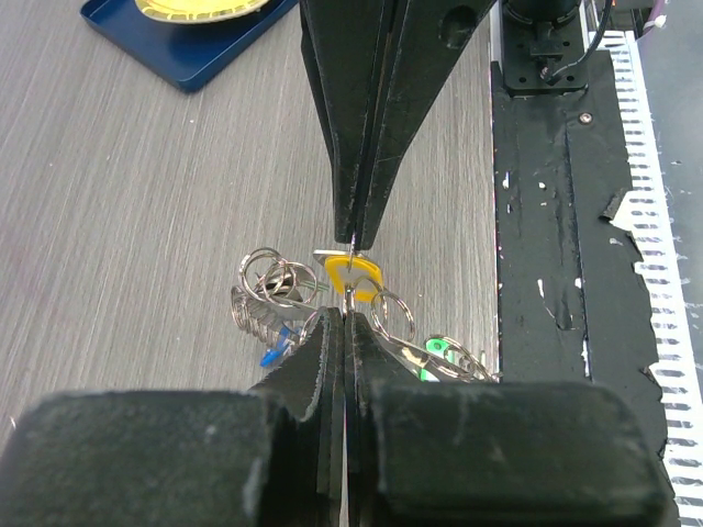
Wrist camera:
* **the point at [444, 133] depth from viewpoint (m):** 0.382
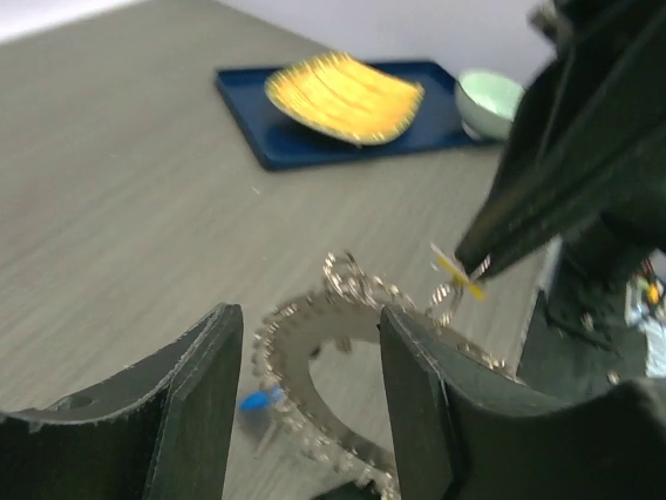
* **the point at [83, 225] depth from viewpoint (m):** 0.392
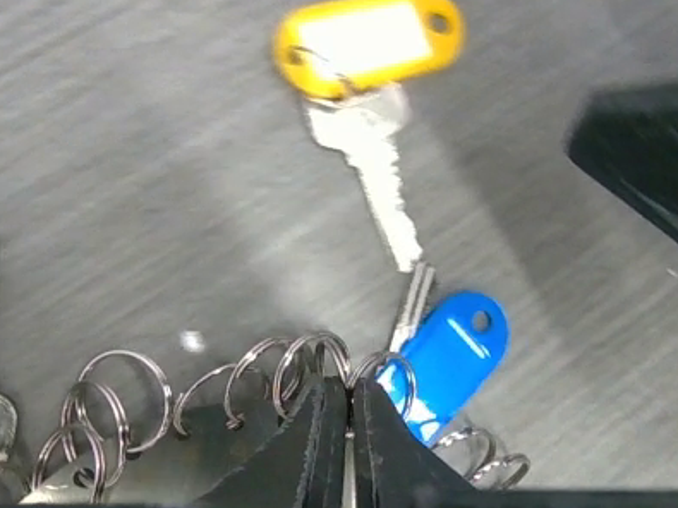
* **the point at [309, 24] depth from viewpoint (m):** 0.162
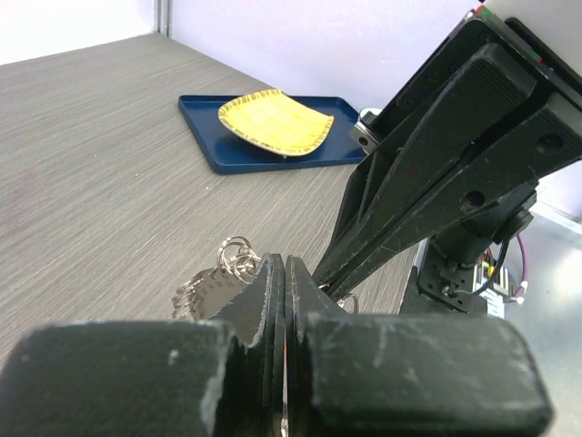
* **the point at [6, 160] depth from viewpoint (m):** 0.419
